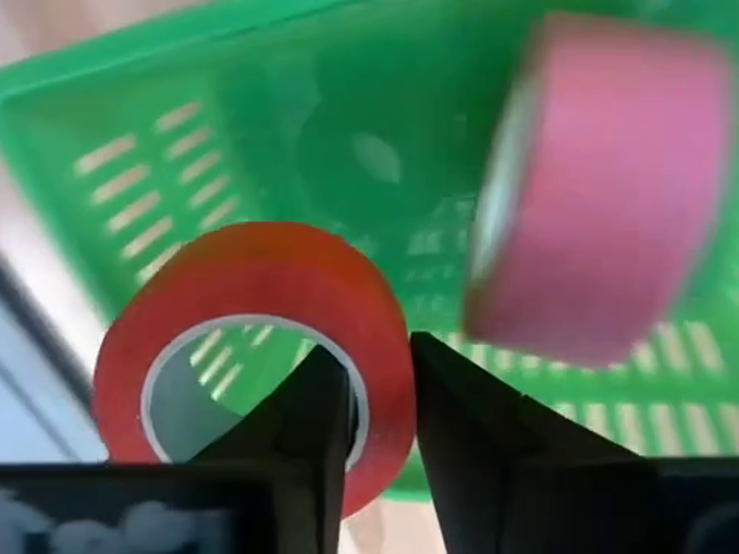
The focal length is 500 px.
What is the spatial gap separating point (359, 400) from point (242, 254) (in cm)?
3.2

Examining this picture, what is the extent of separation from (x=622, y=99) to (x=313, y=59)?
7.9 centimetres

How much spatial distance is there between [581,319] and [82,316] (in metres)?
0.210

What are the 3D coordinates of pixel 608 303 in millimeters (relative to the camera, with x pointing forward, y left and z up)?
(96, -44, -5)

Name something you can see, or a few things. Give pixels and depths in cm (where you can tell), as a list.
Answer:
- pink roll (605, 185): 8.7 cm
- red tape roll (254, 354)

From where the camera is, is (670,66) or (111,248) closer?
(670,66)

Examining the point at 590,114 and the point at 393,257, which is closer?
the point at 590,114

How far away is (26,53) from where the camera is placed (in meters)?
0.148

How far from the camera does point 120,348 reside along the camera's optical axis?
83 mm

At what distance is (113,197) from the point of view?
109 millimetres

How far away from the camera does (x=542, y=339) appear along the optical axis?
106mm

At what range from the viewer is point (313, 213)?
0.160 m

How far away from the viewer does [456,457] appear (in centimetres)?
8.0

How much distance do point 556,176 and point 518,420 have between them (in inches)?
1.67

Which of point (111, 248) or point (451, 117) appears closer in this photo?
point (111, 248)

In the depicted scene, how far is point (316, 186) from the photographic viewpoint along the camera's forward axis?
0.155 m

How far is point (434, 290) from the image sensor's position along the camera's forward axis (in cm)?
16.9

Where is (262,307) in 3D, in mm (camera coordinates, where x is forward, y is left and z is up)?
(82, 18, -5)
